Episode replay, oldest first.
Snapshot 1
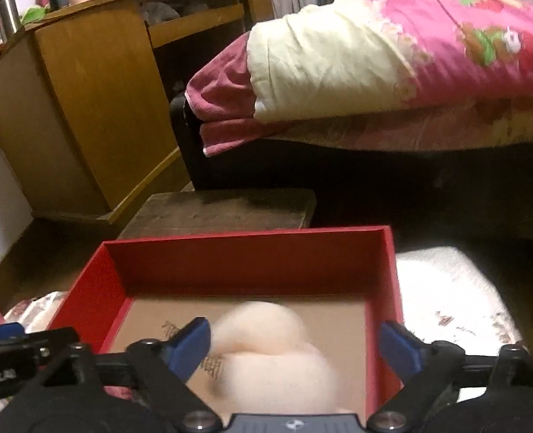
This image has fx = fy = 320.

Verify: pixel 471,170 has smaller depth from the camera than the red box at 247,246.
No.
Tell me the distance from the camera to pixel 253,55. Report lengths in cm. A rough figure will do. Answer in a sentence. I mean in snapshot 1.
The z-distance from the camera to pixel 253,55 is 37 cm.
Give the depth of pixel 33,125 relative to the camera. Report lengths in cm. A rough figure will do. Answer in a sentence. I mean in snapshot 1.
Seen from the camera, pixel 33,125 lies at a depth of 62 cm.
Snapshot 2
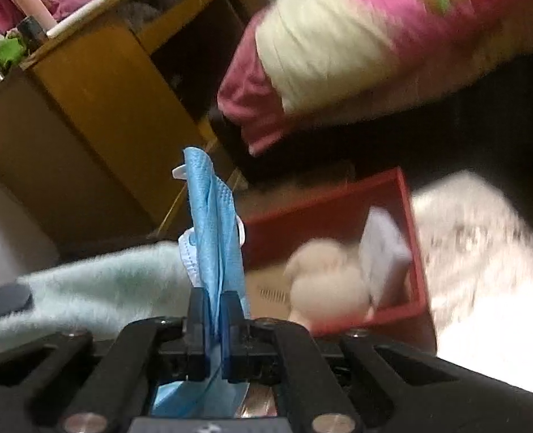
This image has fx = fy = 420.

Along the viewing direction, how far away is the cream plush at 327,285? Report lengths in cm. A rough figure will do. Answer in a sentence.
Seen from the camera, the cream plush at 327,285 lies at a depth of 40 cm.
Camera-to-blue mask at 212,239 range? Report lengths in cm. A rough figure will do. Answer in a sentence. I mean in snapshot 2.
In camera coordinates, the blue mask at 212,239 has a depth of 13 cm.
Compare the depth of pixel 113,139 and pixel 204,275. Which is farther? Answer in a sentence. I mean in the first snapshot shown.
Of pixel 113,139 and pixel 204,275, the camera is farther from pixel 113,139.
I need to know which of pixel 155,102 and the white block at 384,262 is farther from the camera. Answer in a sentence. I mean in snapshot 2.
Comparing the white block at 384,262 and pixel 155,102, the more distant object is pixel 155,102.
